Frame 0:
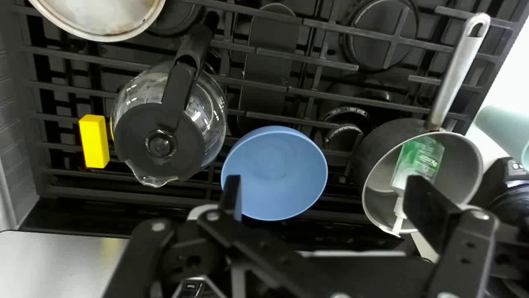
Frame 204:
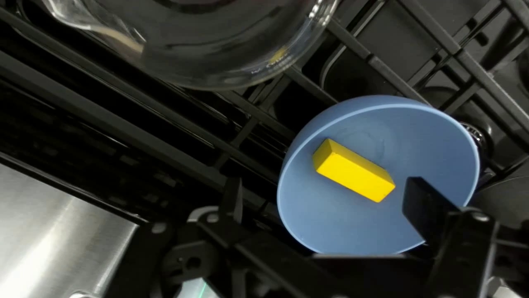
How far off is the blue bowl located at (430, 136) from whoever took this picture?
10.3 inches
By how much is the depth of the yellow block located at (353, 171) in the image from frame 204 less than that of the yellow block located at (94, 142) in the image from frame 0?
6.7 inches
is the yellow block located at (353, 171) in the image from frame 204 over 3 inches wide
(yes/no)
no
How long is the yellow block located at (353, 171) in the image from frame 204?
3.4 inches
